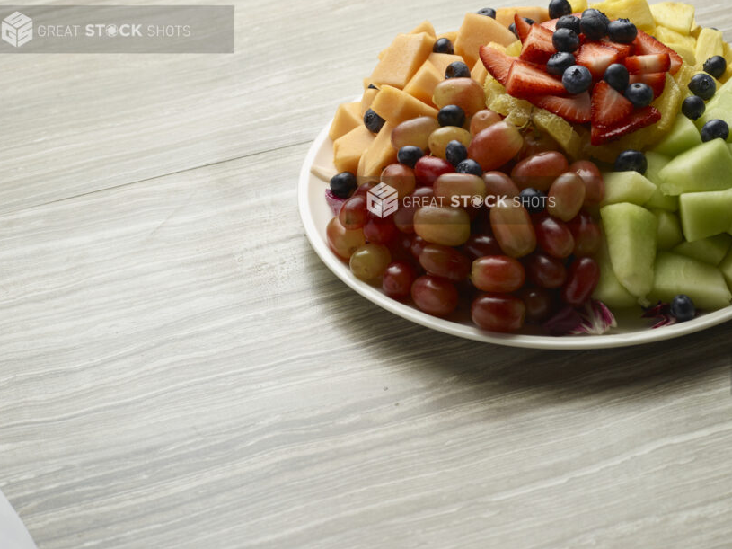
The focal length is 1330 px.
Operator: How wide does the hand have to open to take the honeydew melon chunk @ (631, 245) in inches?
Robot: About 1.1 inches
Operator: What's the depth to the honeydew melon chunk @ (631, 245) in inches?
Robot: About 28.6 inches
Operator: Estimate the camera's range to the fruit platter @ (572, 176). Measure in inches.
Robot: About 28.5 inches
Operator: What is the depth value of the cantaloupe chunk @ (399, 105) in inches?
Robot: About 30.7 inches
